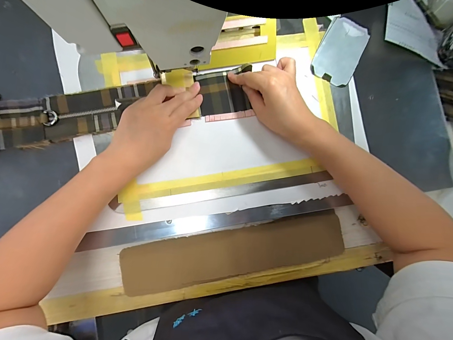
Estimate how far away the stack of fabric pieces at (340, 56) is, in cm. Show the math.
Endpoints: (353, 21), (324, 80)
Actual span ≈ 11.3 cm
Apparent span = √((353 − 324)² + (80 − 21)²) = 66 px
Focal length ≈ 210 px
Distance from the camera = focal length × actual span ÷ apparent span = 210 × 11.3 ÷ 66 = 36.0 cm
